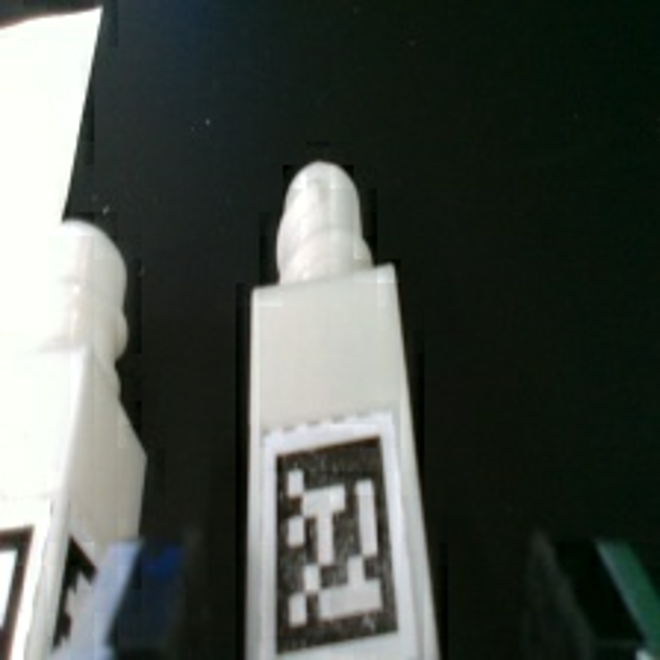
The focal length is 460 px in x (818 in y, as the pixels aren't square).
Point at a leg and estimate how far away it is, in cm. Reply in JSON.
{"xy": [328, 355], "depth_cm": 9.1}
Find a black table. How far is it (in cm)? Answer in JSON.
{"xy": [192, 178], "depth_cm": 15.3}
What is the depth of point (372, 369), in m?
0.089
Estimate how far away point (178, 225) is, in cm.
14.6
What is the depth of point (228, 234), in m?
0.143
